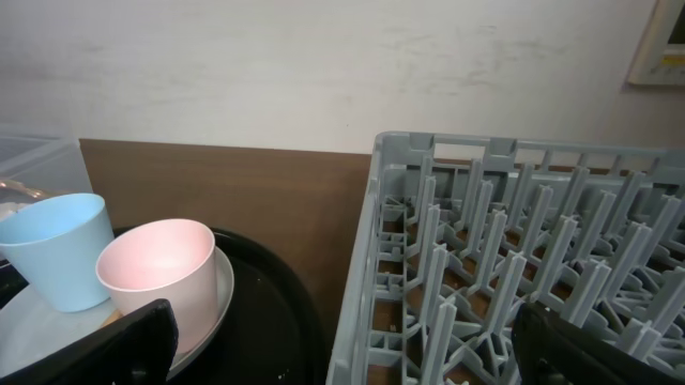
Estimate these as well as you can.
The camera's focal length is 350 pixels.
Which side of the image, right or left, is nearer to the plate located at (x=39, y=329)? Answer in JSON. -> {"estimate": "left"}
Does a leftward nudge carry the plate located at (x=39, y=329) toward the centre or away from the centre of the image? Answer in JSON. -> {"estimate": "away from the centre"}
